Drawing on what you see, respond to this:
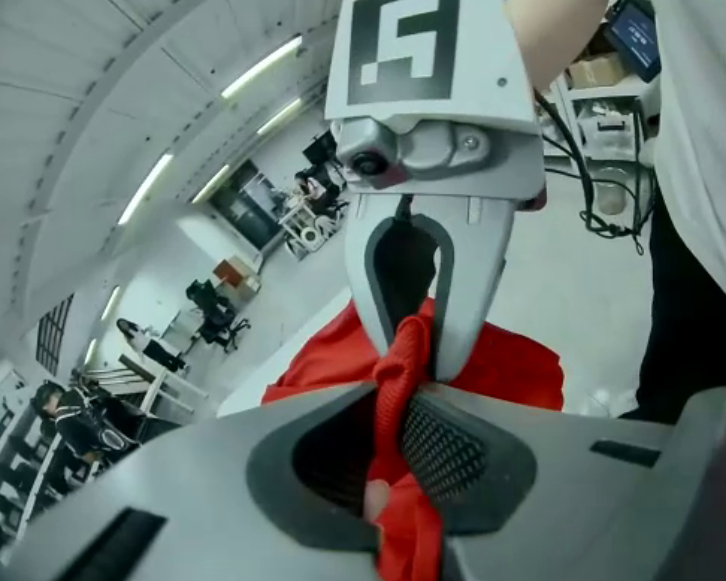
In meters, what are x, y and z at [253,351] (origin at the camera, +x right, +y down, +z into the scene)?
(-1.447, 0.816, 2.848)

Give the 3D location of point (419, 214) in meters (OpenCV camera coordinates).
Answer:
(0.030, -0.042, 0.117)

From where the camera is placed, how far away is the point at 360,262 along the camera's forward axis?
0.140 m

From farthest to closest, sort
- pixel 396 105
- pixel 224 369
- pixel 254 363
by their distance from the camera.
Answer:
pixel 224 369 > pixel 254 363 > pixel 396 105

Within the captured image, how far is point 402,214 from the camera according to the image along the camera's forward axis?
12.7cm

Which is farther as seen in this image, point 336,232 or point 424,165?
point 336,232

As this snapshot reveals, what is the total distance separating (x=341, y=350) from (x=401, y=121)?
335 millimetres

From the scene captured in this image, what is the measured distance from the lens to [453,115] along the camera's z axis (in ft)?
0.260

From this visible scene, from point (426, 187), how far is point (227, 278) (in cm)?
541.9

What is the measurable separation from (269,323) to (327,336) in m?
2.998

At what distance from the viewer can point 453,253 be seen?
0.109 metres

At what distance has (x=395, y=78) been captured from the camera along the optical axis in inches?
3.31

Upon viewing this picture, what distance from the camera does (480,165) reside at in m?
0.092

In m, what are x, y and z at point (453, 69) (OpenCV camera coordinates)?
(0.038, -0.098, 0.068)

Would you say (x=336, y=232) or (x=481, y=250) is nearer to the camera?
(x=481, y=250)

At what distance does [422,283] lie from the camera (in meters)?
0.163

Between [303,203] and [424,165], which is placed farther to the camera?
[303,203]

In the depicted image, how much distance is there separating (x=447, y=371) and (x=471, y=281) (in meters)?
0.053

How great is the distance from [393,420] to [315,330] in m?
0.429

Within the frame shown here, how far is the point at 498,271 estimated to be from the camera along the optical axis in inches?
3.99

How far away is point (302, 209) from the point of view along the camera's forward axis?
12.644 ft

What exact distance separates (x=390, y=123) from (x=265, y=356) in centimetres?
285.1

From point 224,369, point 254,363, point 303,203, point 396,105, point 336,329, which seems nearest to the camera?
point 396,105
